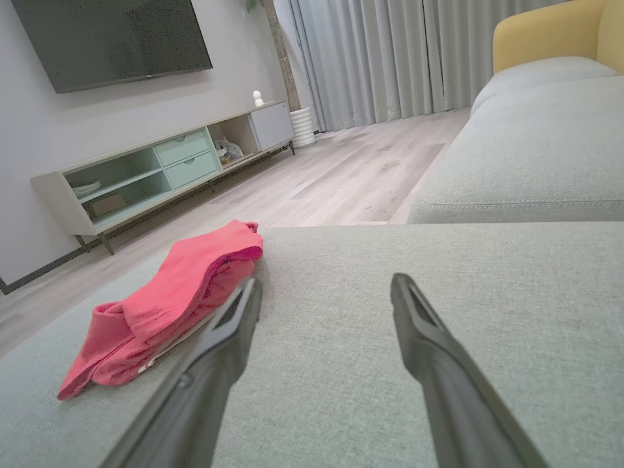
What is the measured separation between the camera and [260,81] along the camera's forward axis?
3291 millimetres

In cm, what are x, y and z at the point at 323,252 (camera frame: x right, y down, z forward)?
(1.4, 2.2, 38.1)

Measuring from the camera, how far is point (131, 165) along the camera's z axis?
2.215 meters

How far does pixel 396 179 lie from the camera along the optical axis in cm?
174.7

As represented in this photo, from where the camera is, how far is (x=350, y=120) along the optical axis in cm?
388.2

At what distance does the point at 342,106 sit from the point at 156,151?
2437 mm

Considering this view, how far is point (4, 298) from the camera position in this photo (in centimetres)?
168.6

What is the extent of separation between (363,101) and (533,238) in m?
3.742

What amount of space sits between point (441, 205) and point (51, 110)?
7.468 feet

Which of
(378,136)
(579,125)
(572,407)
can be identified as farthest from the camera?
(378,136)

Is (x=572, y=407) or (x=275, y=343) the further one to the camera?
(x=275, y=343)

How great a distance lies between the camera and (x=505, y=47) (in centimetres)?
223.2

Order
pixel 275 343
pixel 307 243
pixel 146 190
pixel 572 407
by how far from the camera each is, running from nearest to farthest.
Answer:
pixel 572 407, pixel 275 343, pixel 307 243, pixel 146 190

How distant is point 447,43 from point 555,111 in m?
2.866

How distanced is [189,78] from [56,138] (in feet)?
3.664

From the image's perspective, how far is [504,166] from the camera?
0.544 meters

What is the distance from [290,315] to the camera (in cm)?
28.0

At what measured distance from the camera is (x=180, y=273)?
1.059ft

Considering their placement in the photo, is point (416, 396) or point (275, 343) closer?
point (416, 396)

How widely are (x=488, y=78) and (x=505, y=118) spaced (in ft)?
9.049

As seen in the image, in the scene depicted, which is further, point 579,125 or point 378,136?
point 378,136

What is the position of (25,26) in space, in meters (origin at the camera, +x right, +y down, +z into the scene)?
(-1.497, -1.088, 1.713)

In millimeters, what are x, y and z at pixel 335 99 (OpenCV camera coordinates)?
(281, -1565, 3867)
